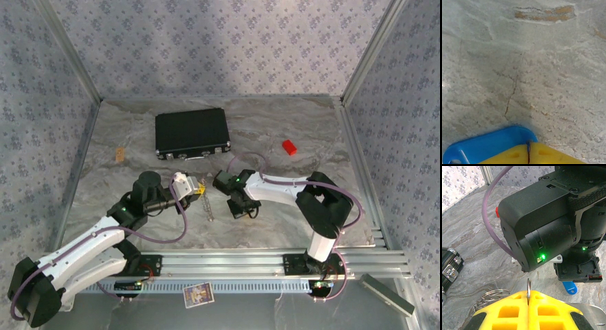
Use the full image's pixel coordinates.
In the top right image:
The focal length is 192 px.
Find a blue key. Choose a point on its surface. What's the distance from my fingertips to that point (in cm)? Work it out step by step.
Where the fingertips would meet: at (528, 153), depth ≈ 9.3 cm
Blue key: at (485, 147), depth ≈ 9.4 cm
Forward = object depth - fingertip depth = 9.4 - 9.3 = 0.1 cm
Right of the fingertips ≈ -2.1 cm
Down from the fingertips ≈ -0.3 cm
Straight-line distance = sqrt(forward^2 + right^2 + down^2) = sqrt(0.1^2 + (-2.1)^2 + (-0.3)^2) = 2.1 cm
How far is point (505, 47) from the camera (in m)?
0.079
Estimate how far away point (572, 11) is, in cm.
7.7
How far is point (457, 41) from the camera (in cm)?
7.6
